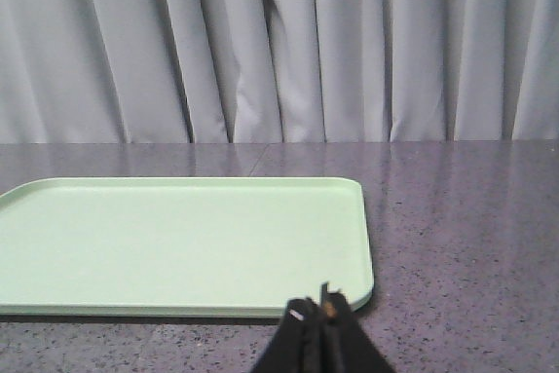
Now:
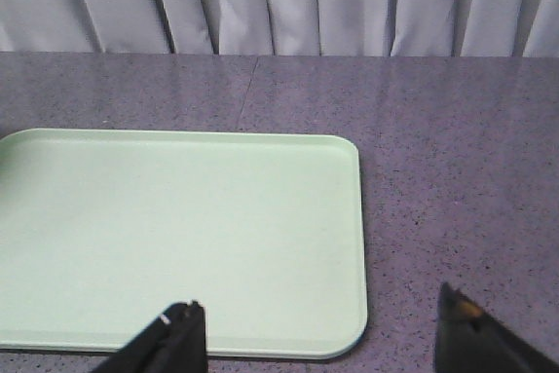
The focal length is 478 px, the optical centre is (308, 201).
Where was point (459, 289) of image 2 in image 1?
[468, 274]
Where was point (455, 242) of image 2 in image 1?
[461, 245]
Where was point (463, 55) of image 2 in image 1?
[456, 138]
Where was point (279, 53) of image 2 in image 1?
[287, 140]
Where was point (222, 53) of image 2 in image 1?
[236, 141]
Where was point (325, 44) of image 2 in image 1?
[329, 130]
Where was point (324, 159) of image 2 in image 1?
[329, 196]
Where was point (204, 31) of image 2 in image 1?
[221, 123]
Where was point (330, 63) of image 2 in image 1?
[334, 145]
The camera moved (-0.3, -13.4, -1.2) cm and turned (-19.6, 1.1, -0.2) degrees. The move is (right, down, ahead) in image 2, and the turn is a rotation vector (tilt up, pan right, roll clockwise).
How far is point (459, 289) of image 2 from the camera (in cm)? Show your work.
In image 1: (468, 274)
Lens distortion: small
Corrected for the turn = (468, 274) rotated by (19.6, -1.1, 0.2) degrees = (459, 109)
Shift in y = 109 − 289 = -180 px
Pixels from centre = 109 − 201 = -92 px
Depth = (focal length × move down − pixels from centre × move ahead) ÷ shift = (478 × (-13.4) − (-92) × (-1.2)) ÷ (-180) = (-6405.2 − 110.4) ÷ (-180) = -6515.6 ÷ (-180) = 36.2 cm
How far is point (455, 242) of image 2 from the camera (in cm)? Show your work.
In image 1: (461, 245)
Lens distortion: small
Corrected for the turn = (461, 245) rotated by (19.6, -1.1, 0.2) degrees = (455, 80)
Shift in y = 80 − 242 = -162 px
Pixels from centre = 80 − 201 = -121 px
Depth = (focal length × move down − pixels from centre × move ahead) ÷ shift = (478 × (-13.4) − (-121) × (-1.2)) ÷ (-162) = (-6405.2 − 145.2) ÷ (-162) = -6550.4 ÷ (-162) = 40.4 cm
